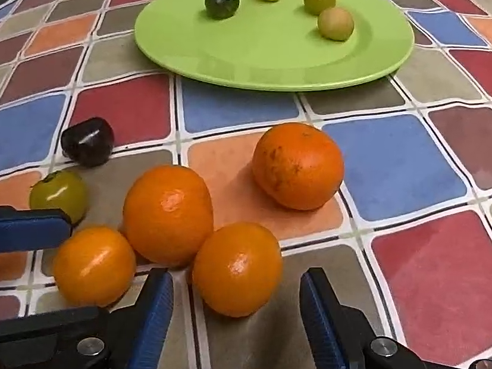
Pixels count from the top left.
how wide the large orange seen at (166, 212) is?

0.035 m

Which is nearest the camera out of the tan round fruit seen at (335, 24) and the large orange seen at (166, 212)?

the large orange

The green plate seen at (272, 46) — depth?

0.260 m

